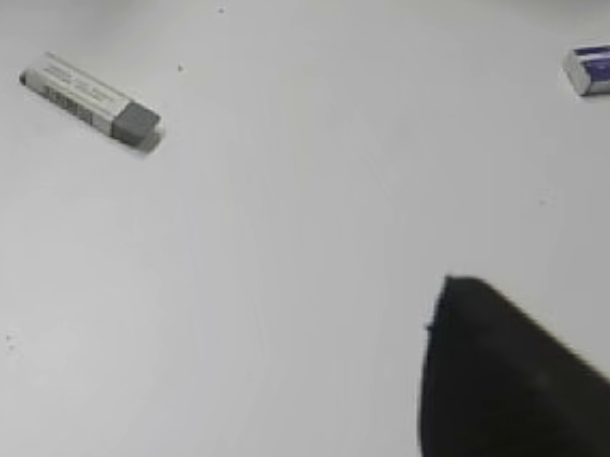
distant one of the spot at <505, 406>, the spot at <482, 177>: The spot at <482, 177>.
distance camera to the spot at <428, 140>: 0.44 metres.
depth at the spot at <104, 192>: 0.40 metres.
the spot at <349, 46> depth value: 0.47 metres.
depth to the spot at <565, 89>: 0.47 metres.
measured distance the spot at <565, 89> to the spot at <5, 157>: 0.24 metres.
viewer distance to the spot at <5, 157>: 0.40 metres.
the spot at <428, 140> ↔ the spot at <482, 177> distance: 0.03 metres.
